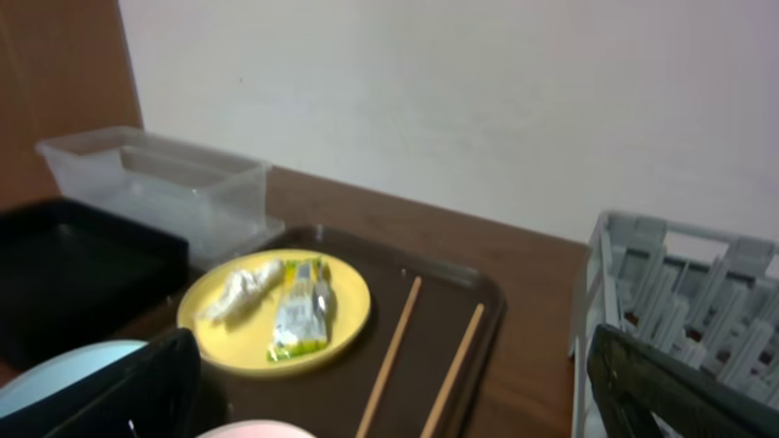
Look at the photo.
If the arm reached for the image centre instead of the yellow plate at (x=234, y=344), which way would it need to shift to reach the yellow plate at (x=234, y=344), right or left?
left
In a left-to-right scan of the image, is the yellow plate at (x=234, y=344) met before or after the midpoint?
before
